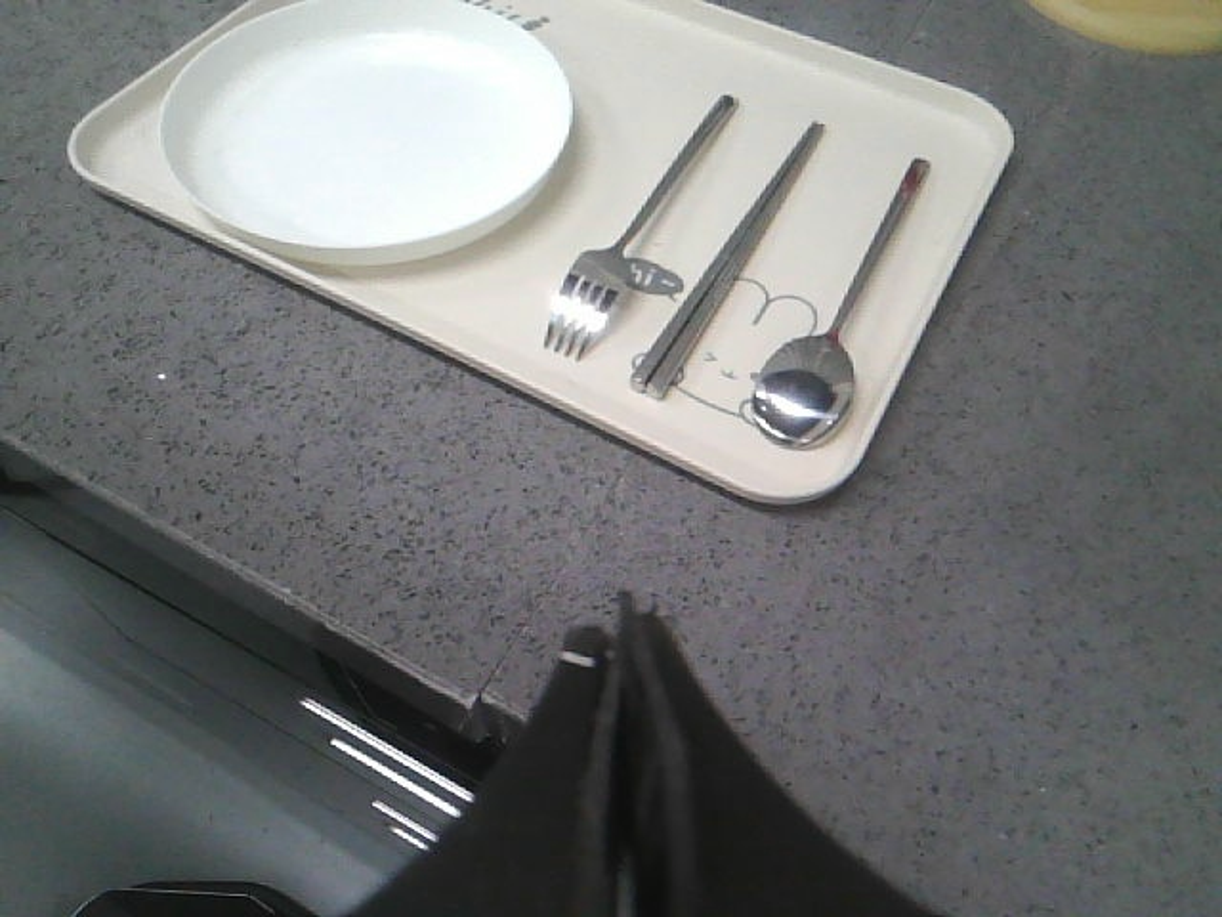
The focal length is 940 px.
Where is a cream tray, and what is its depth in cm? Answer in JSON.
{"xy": [646, 65], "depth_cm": 49.0}
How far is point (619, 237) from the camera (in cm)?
40.6
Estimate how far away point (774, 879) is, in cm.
6.4
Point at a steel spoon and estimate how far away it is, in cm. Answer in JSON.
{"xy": [808, 381], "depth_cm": 36.5}
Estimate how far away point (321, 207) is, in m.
0.42
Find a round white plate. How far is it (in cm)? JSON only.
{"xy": [346, 132], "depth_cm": 44.8}
